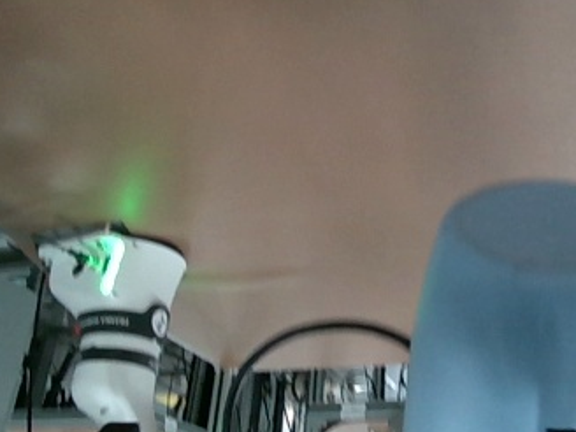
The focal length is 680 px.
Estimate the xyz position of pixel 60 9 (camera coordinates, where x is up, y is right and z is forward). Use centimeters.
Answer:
(17.7, -19.3, 61.4)

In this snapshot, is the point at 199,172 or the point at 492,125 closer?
the point at 492,125

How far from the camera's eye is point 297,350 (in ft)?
4.794

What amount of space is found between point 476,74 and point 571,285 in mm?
490

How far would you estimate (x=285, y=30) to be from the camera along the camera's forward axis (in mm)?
602

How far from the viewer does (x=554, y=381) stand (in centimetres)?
16.4

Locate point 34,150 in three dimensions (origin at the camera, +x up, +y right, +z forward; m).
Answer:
(0.076, -0.289, 0.832)

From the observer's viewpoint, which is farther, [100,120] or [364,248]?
[364,248]

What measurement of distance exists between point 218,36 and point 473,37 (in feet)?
0.739

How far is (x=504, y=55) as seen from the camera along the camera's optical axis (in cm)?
59.3

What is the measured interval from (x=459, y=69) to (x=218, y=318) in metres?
0.831

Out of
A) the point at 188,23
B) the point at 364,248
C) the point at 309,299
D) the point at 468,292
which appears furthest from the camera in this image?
the point at 309,299

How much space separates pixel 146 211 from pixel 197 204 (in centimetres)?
7.7

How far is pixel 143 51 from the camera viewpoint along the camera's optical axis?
2.134 feet

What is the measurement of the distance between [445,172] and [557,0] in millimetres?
285

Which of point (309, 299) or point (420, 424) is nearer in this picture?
point (420, 424)

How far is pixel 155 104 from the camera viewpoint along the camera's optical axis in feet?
2.373

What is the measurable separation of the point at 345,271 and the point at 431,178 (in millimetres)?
315

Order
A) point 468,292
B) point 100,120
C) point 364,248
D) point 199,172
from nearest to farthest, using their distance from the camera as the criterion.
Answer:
point 468,292 < point 100,120 < point 199,172 < point 364,248

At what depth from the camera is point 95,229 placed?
1.012 meters

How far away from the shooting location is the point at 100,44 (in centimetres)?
64.8

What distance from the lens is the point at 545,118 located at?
667 mm

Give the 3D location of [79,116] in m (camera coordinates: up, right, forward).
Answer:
(0.106, -0.218, 0.760)
